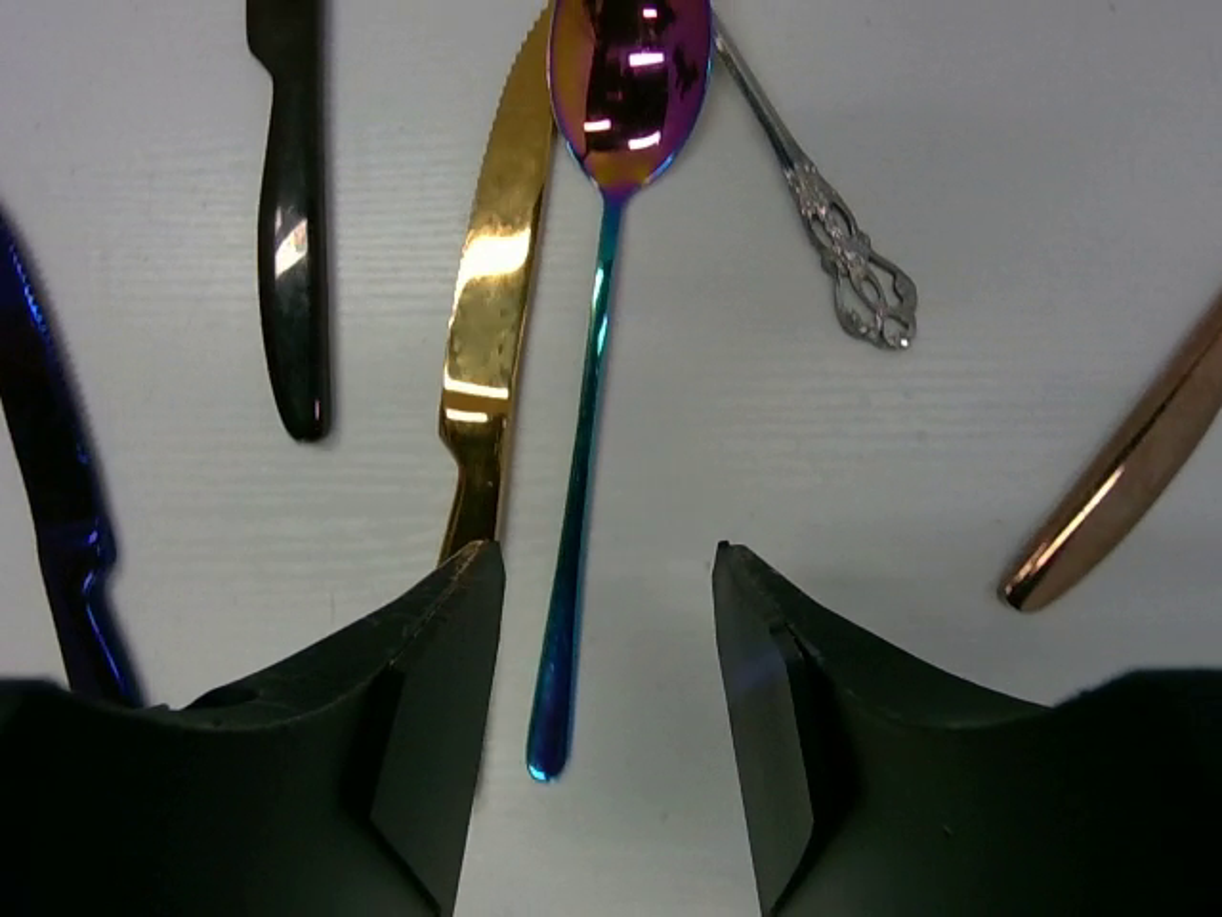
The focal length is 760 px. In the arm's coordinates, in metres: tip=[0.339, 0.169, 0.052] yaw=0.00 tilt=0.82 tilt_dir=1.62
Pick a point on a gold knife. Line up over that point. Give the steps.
Gold knife: at (506, 211)
Going straight down, the gripper lands at: (617, 528)
Gap right in the picture ≈ -0.027 m
Gap up in the picture ≈ 0.082 m
Picture right, in the arm's axes = (cos(yaw), sin(yaw)) = (cos(0.00), sin(0.00)) = (1.000, 0.000)
Picture up, in the arm's axes = (-sin(yaw), cos(yaw)) = (0.000, 1.000)
Move = gap right × picture right + gap up × picture up = -0.027 × (1.000, 0.000) + 0.082 × (0.000, 1.000) = (-0.027, 0.082) m
Goal = tip + move = (0.339, 0.169) + (-0.027, 0.082) = (0.312, 0.251) m
Distance to move = √((-0.027)² + 0.082²) = 0.086 m
Lined up to begin with (within 0.02 m)? 0.086 ≥ 0.02, so no
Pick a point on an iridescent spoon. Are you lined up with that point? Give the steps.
Iridescent spoon: at (625, 58)
Going straight down, the gripper lands at: (617, 528)
Gap right in the picture ≈ 0.004 m
Gap up in the picture ≈ 0.113 m
Picture right, in the arm's axes = (cos(yaw), sin(yaw)) = (cos(0.00), sin(0.00)) = (1.000, 0.000)
Picture up, in the arm's axes = (-sin(yaw), cos(yaw)) = (0.000, 1.000)
Move = gap right × picture right + gap up × picture up = 0.004 × (1.000, 0.000) + 0.113 × (0.000, 1.000) = (0.004, 0.113) m
Goal = tip + move = (0.339, 0.169) + (0.004, 0.113) = (0.343, 0.282) m
Distance to move = √(0.004² + 0.113²) = 0.113 m
Lined up (within 0.02 m)? 0.113 ≥ 0.02, so no
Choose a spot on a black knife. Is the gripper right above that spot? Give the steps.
Black knife: at (291, 277)
Going straight down, the gripper lands at: (617, 528)
Gap right in the picture ≈ -0.083 m
Gap up in the picture ≈ 0.066 m
Picture right, in the arm's axes = (cos(yaw), sin(yaw)) = (cos(0.00), sin(0.00)) = (1.000, 0.000)
Picture up, in the arm's axes = (-sin(yaw), cos(yaw)) = (0.000, 1.000)
Move = gap right × picture right + gap up × picture up = -0.083 × (1.000, 0.000) + 0.066 × (0.000, 1.000) = (-0.083, 0.066) m
Goal = tip + move = (0.339, 0.169) + (-0.083, 0.066) = (0.256, 0.235) m
Distance to move = √((-0.083)² + 0.066²) = 0.106 m
Lined up (within 0.02 m)? 0.106 ≥ 0.02, so no
